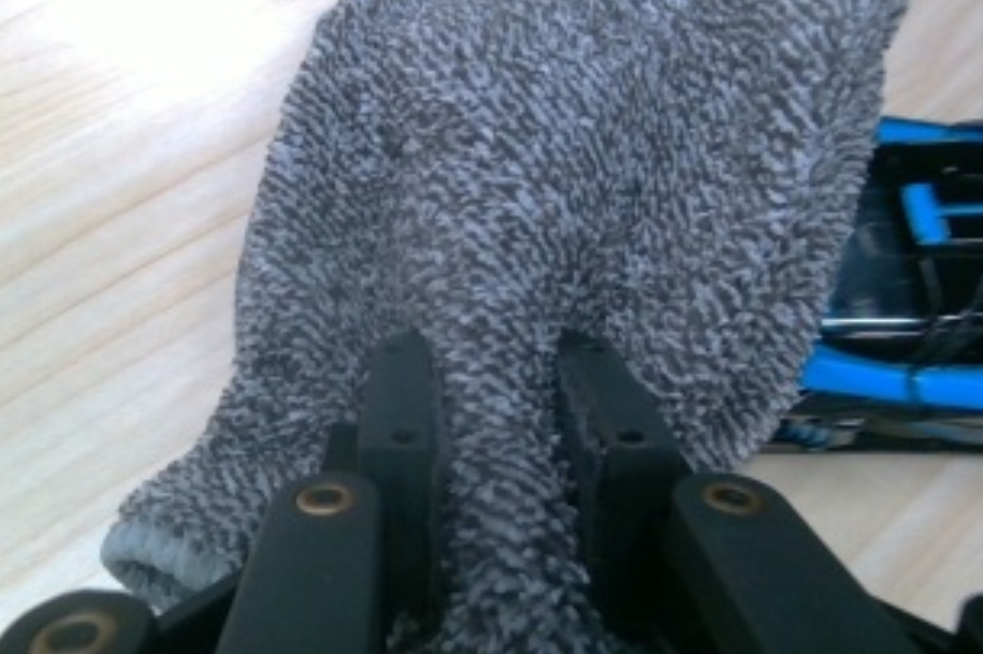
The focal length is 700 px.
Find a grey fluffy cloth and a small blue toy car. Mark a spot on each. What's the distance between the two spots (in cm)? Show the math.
Grey fluffy cloth: pixel (572, 149), depth ≈ 9.9 cm
Small blue toy car: pixel (955, 365), depth ≈ 11.5 cm
Difference in the image plane ≈ 7.4 cm
Depth difference = 11.5 − 9.9 = 1.6 cm
Total distance = √(difference in the image plane² + depth difference²) = √(7.4² + 1.6²) = 7.6 cm
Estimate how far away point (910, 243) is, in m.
0.116
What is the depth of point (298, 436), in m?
0.100
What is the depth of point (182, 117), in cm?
15.3
